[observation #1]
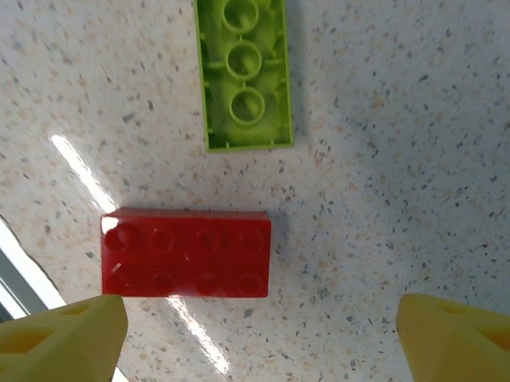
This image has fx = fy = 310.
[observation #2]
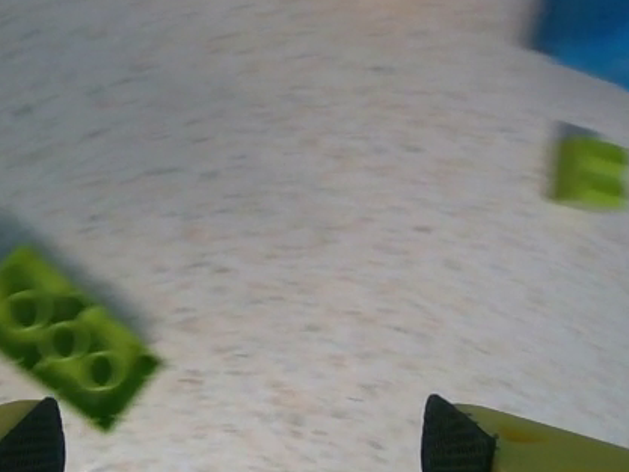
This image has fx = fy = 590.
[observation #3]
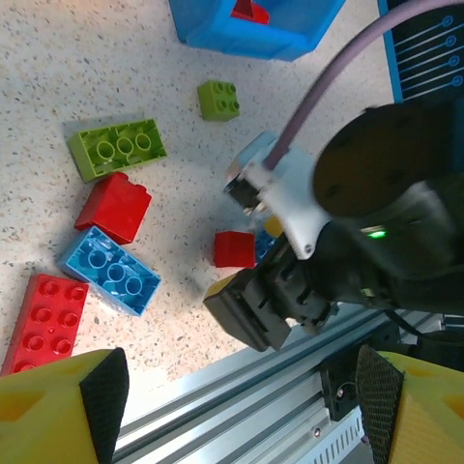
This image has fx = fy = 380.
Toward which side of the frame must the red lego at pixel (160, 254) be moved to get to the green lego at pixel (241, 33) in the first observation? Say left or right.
right
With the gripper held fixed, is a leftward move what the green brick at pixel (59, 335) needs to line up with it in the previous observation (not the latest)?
no
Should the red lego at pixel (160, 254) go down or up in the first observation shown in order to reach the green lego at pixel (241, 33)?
up
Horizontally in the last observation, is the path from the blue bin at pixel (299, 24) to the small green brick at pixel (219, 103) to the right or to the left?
left
